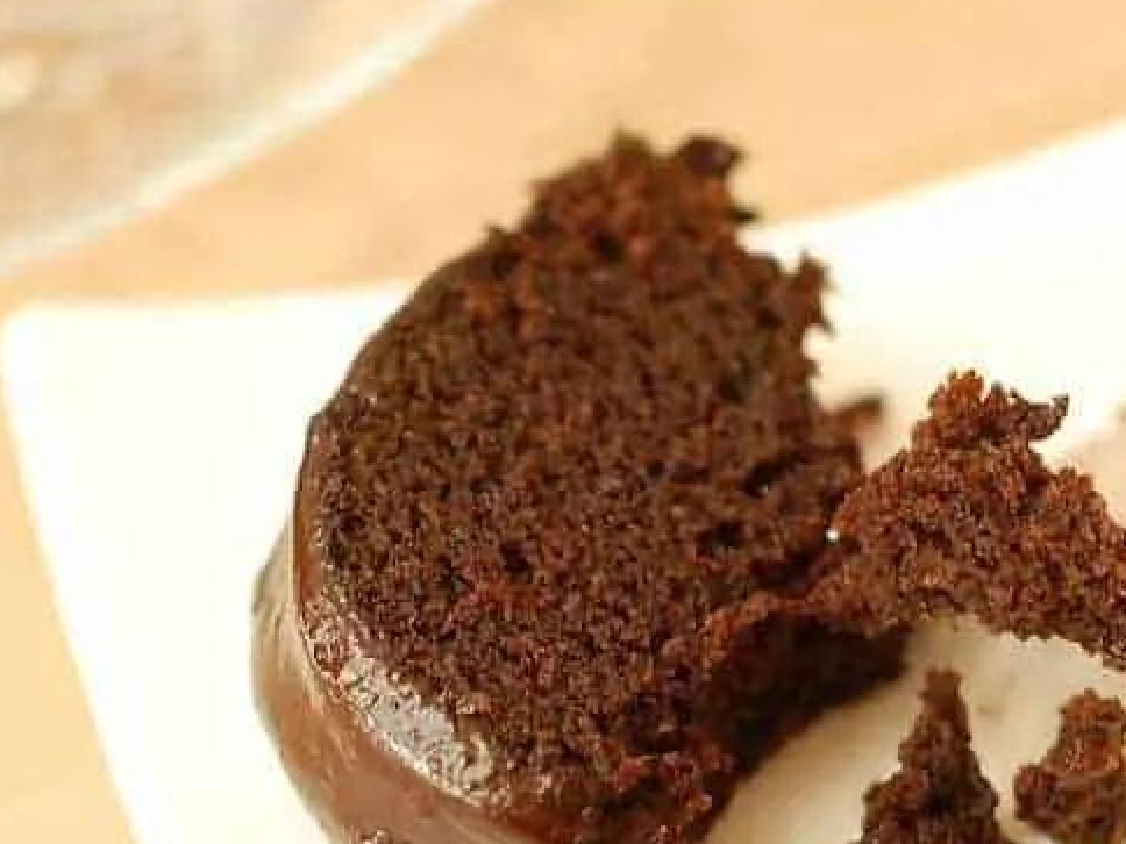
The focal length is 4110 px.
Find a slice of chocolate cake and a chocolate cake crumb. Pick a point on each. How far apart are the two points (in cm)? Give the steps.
Slice of chocolate cake: at (626, 559), depth ≈ 45.9 cm
Chocolate cake crumb: at (999, 545), depth ≈ 44.6 cm
Offset across the image ≈ 4.1 cm
Depth offset = 45.9 - 44.6 = 1.3 cm
Total distance = sqrt(offset across the image^2 + depth offset^2) = sqrt(4.1^2 + 1.3^2) = 4.3 cm
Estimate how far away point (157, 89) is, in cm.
57.3
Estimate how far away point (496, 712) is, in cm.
43.7
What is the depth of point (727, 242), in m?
0.493
